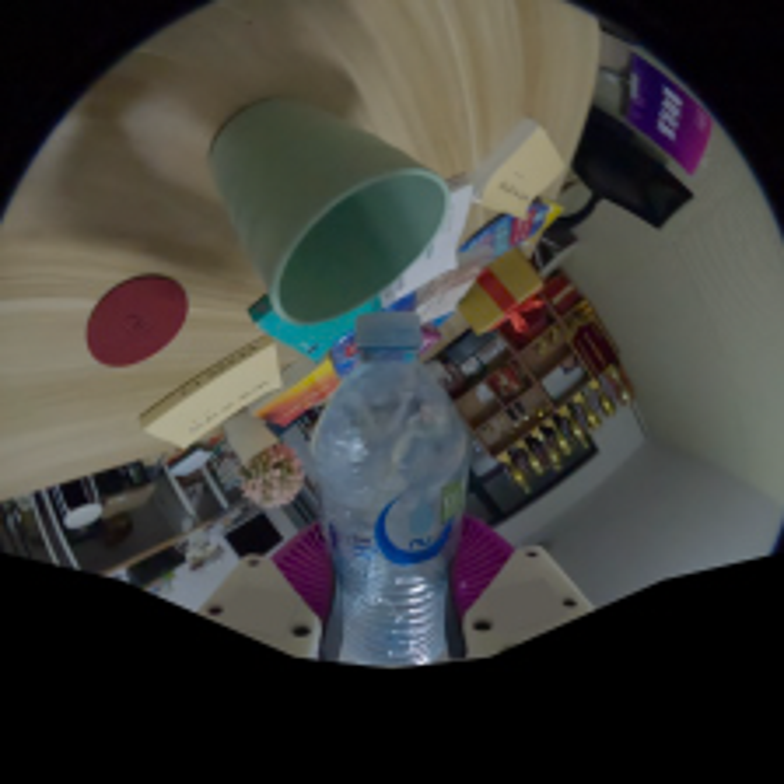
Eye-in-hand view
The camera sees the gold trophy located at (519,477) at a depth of 123.6 inches.
